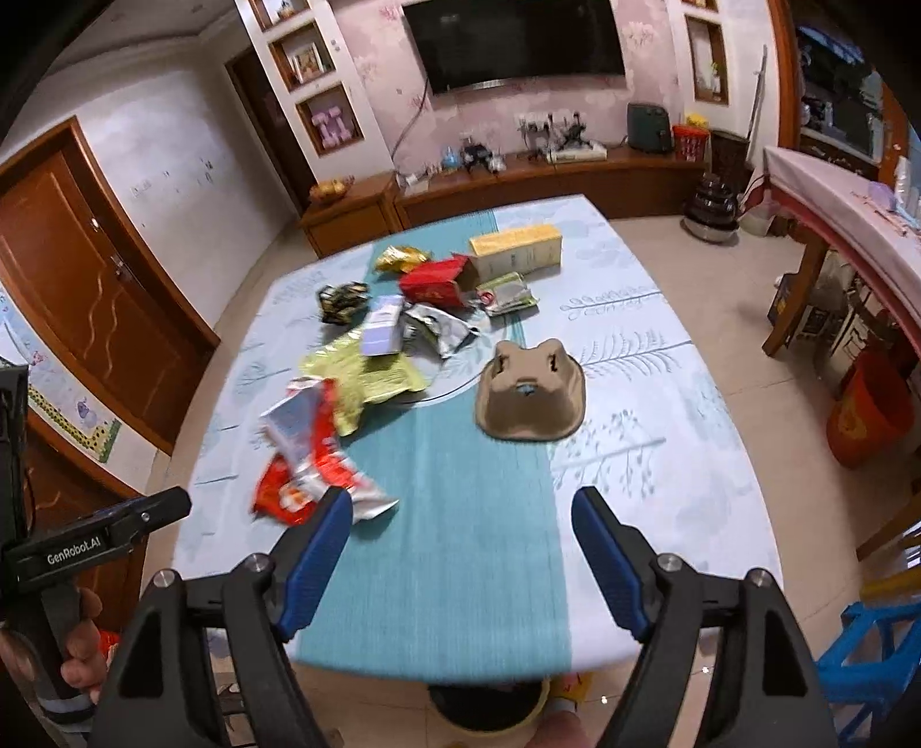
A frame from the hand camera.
Input: Give the pixel coordinates of the brown pulp cup tray. If it isn't there, say 'n/a'.
Output: <530, 400>
